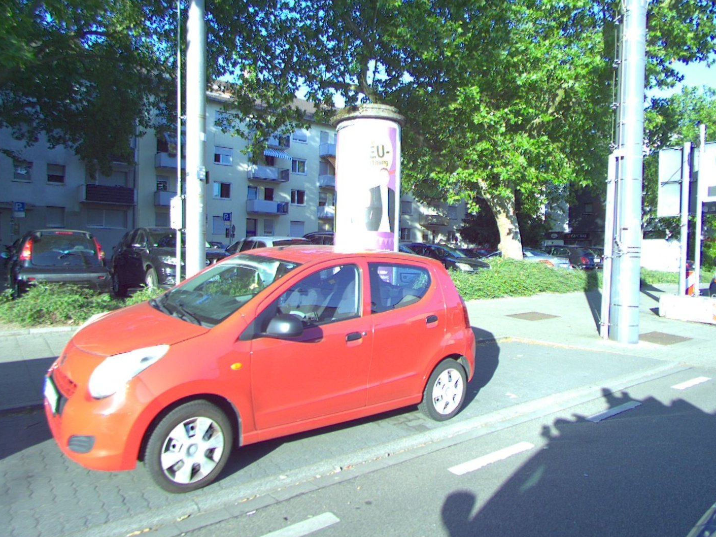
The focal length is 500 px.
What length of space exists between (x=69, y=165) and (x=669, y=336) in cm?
3565

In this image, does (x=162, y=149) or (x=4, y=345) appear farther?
(x=162, y=149)

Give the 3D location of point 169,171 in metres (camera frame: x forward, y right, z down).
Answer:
(37.63, -14.49, -7.17)

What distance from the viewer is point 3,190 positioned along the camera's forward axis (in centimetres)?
3075

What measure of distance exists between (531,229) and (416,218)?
56.4 feet

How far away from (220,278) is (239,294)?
38 centimetres

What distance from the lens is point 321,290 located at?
5.06 meters

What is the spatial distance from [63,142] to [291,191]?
19.9 meters

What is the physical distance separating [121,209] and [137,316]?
3616 centimetres

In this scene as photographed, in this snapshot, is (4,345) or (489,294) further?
(489,294)

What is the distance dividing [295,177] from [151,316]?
42636 millimetres

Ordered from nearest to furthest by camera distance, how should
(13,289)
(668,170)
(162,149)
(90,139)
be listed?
(13,289)
(668,170)
(90,139)
(162,149)

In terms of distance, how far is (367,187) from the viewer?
34.8 feet

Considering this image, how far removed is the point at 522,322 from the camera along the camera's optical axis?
9457 mm

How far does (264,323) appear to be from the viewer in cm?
485

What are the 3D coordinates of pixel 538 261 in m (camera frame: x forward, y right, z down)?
(16.71, 5.80, -0.23)

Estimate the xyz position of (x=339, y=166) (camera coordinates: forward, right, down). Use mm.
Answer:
(10900, -408, -2142)

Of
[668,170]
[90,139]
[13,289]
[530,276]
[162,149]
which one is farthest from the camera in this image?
[162,149]

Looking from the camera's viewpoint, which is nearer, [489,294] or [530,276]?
[489,294]

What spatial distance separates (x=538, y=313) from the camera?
35.5 feet

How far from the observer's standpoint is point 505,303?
1201cm

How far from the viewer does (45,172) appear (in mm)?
32410

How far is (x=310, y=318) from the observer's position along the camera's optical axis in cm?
449
